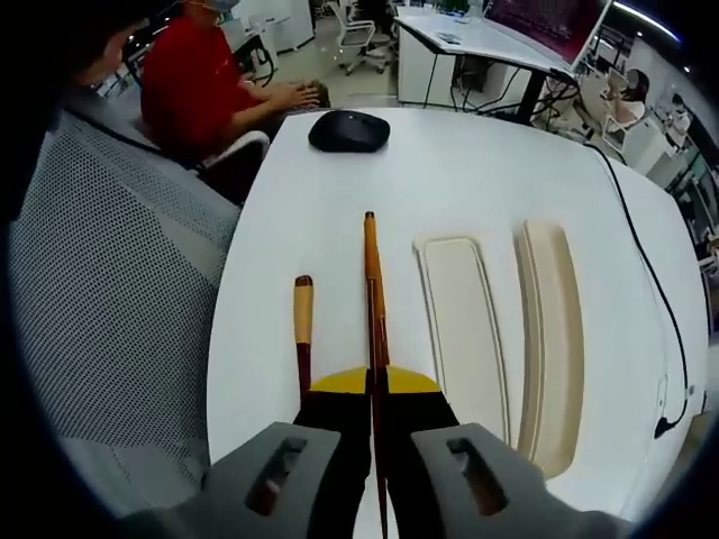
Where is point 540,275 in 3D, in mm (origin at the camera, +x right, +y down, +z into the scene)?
(142, 12, 164)

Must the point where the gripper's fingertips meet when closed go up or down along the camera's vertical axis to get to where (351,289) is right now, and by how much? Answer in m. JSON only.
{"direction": "up", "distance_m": 0.034}

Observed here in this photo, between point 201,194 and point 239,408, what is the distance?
202 mm

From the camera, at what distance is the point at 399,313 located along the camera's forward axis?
17.5 cm

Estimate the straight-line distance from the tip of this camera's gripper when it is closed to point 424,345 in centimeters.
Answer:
4.6

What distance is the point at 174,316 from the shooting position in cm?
15.7

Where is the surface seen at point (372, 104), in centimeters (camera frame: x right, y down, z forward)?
(0.0, -127.1, 163.5)

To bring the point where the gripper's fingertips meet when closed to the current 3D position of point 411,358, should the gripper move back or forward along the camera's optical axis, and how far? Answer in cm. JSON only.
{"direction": "forward", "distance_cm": 3.3}

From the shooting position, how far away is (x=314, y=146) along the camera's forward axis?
0.26 m

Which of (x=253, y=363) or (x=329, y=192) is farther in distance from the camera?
(x=329, y=192)

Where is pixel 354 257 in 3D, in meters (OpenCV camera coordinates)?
(-0.015, -0.003, 0.197)

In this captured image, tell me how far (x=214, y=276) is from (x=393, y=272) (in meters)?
0.18

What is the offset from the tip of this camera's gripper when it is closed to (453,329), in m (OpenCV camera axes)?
(0.049, -0.004, 0.039)

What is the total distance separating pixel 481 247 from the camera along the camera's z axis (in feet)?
0.64

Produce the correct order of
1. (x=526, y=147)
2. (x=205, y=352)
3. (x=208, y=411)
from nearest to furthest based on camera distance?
(x=208, y=411) < (x=205, y=352) < (x=526, y=147)

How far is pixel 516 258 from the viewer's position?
0.617 feet

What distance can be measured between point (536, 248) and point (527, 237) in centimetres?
1.3

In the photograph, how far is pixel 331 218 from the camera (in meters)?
0.21

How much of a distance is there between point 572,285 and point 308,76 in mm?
3025

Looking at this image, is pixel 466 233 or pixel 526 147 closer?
pixel 466 233

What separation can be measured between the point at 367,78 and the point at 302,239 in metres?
2.53

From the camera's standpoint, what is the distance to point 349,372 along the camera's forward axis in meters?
0.10

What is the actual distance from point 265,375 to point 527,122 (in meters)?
0.75

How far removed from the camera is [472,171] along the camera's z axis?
0.23m

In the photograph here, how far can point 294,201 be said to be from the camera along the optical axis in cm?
22.7

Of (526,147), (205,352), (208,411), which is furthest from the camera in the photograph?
(526,147)

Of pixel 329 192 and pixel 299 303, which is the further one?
pixel 329 192
